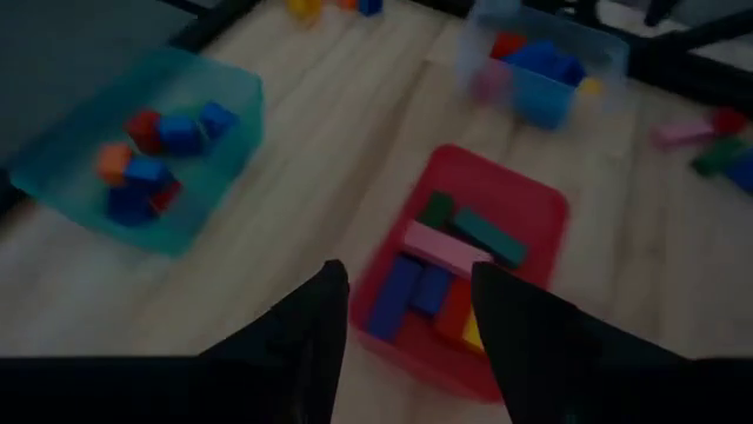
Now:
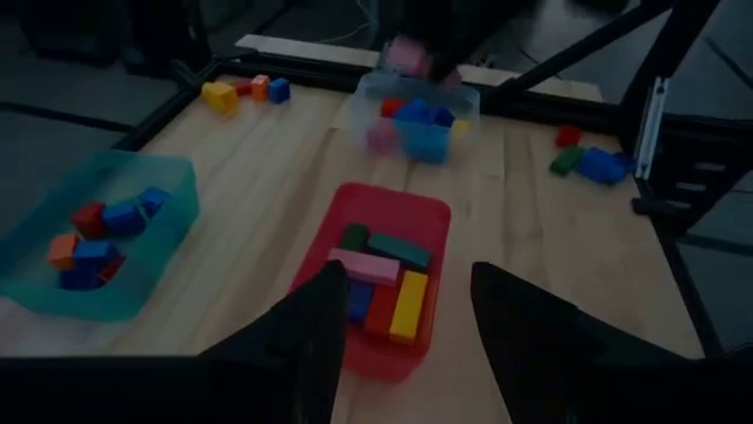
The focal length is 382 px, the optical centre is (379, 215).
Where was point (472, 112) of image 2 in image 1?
[610, 71]
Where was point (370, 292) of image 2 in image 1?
[446, 283]
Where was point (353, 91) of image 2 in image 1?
[463, 15]
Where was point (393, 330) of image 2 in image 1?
[467, 337]
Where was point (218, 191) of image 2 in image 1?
[287, 117]
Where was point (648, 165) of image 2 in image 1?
out of view
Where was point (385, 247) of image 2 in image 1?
[473, 231]
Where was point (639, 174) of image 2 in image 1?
out of view
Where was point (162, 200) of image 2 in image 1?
[225, 122]
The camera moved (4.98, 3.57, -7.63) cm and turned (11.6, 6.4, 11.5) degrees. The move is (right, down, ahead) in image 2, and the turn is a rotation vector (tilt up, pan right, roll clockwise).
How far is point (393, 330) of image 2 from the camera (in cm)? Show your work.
In image 1: (467, 337)
Lens distortion: small
With the camera's turn undone = (467, 337) rotated by (-11.6, -6.4, -11.5) degrees = (460, 407)
Shift in y = 407 - 330 = 77 px
Pixels from centre = 407 - 215 = 192 px
Depth = (focal length * move down - pixels from centre * move ahead) / shift = (382 * 3.57 - 192 * (-7.63)) / 77 = (1363.74 - (-1464.96)) / 77 = 2828.7 / 77 = 36.7 cm
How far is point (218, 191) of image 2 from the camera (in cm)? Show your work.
In image 1: (287, 117)
Lens distortion: small
With the camera's turn undone = (287, 117) rotated by (-11.6, -6.4, -11.5) degrees = (233, 219)
Shift in y = 219 - 191 = 28 px
Pixels from centre = 219 - 215 = 4 px
Depth = (focal length * move down - pixels from centre * move ahead) / shift = (382 * 3.57 - 4 * (-7.63)) / 28 = (1363.74 - (-30.52)) / 28 = 1394.26 / 28 = 49.8 cm
